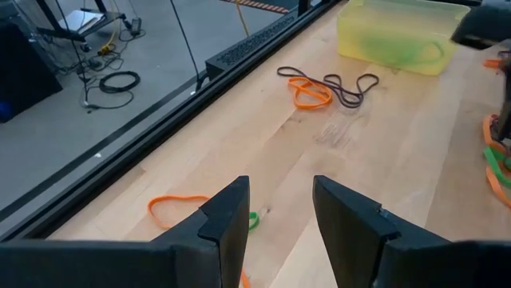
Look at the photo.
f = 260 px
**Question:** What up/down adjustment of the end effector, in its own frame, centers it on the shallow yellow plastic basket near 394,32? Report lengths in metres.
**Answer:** 0.085 up

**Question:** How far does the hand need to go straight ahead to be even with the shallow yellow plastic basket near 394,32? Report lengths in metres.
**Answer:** 0.330

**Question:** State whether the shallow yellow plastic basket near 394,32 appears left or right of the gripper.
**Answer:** right

